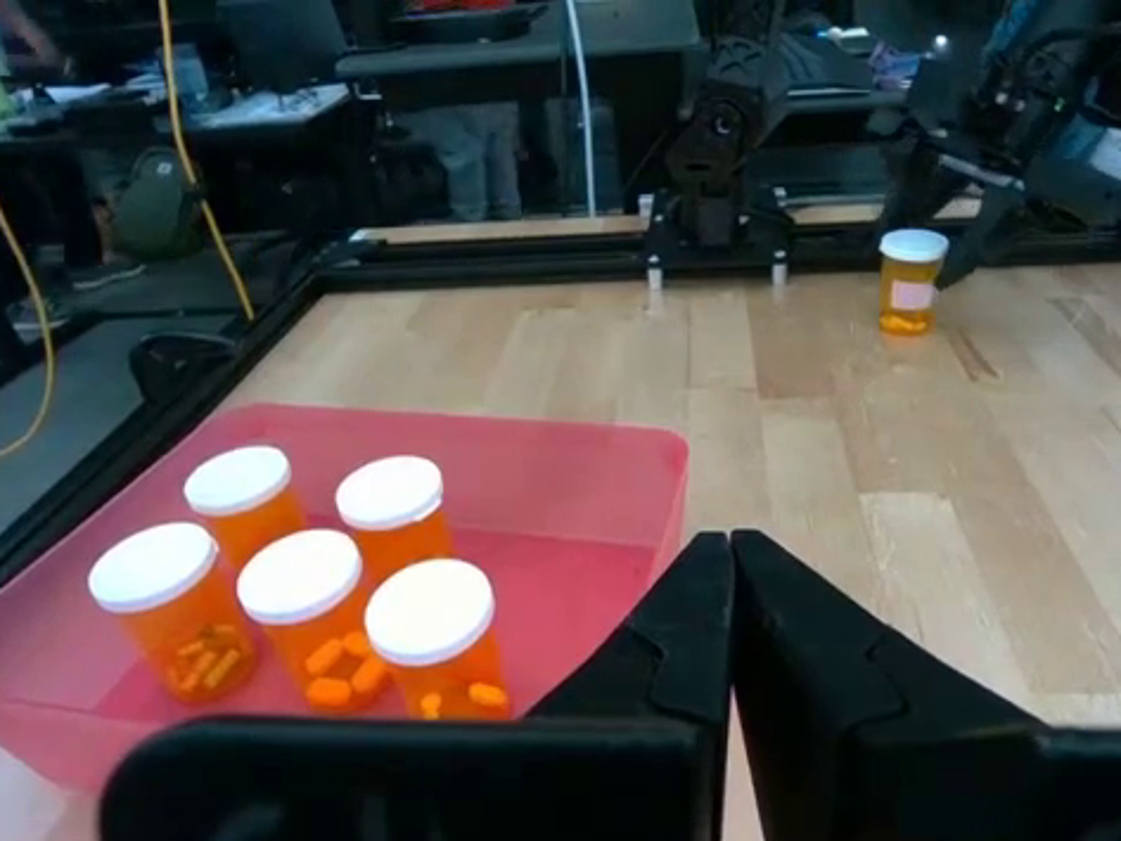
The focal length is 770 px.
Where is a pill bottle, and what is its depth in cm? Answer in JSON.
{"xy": [155, 583], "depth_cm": 30.1}
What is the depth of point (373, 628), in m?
0.28
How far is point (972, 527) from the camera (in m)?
0.40
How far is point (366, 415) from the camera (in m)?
0.39
